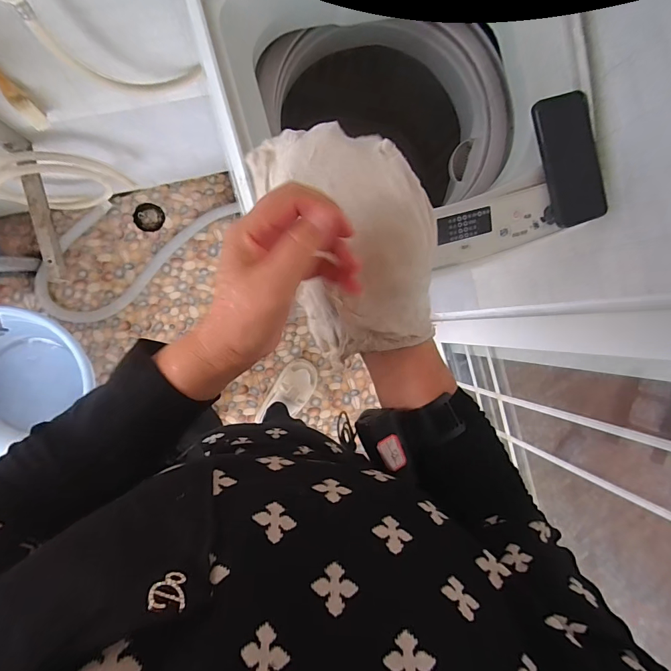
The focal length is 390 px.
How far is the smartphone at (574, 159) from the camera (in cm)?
54.1
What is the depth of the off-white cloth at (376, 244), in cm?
35.0
